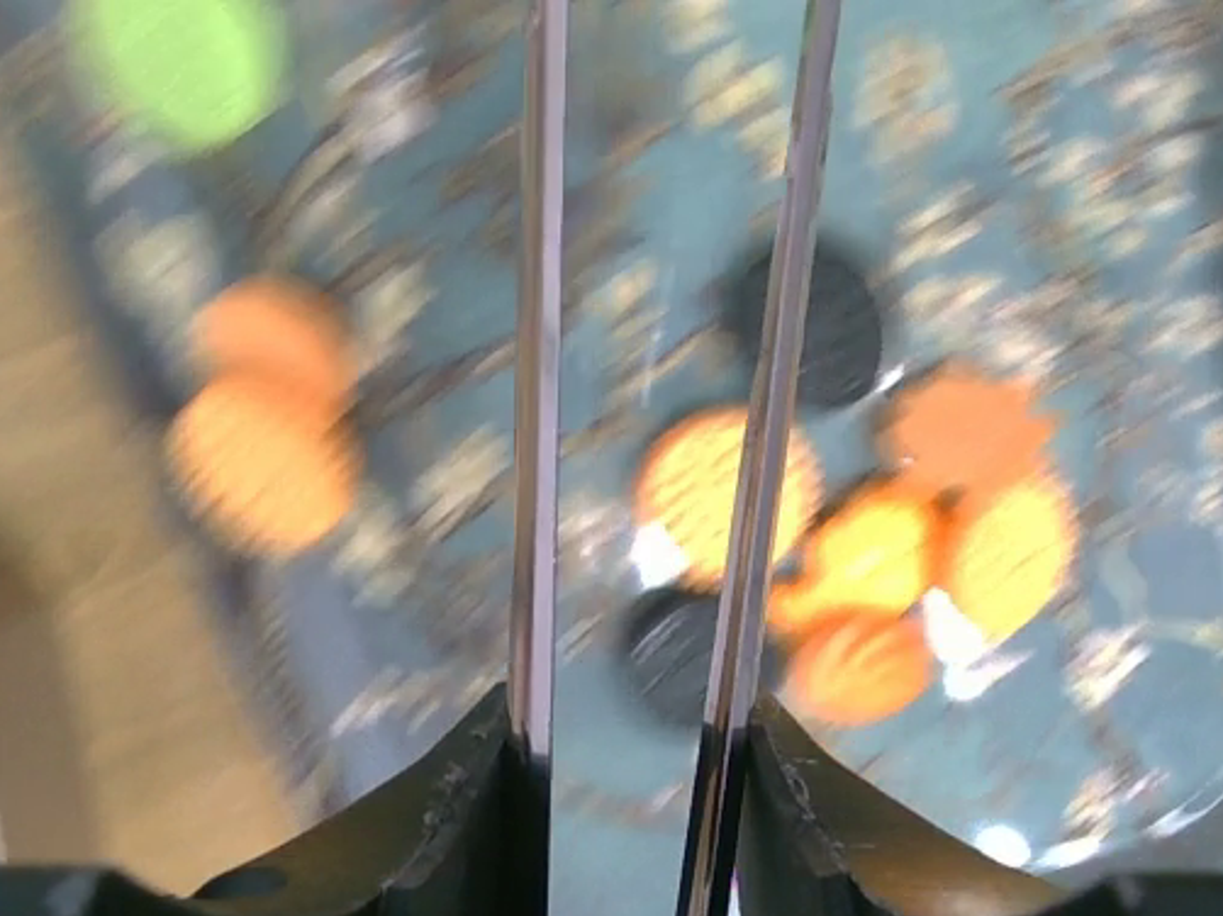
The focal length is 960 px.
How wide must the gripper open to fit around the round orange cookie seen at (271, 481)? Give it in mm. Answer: About 48 millimetres.
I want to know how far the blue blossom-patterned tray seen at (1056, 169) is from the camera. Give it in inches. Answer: About 9.9 inches.
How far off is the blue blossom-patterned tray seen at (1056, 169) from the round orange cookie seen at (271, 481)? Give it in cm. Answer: About 22.4 centimetres.
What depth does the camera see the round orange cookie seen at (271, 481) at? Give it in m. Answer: About 0.248 metres.
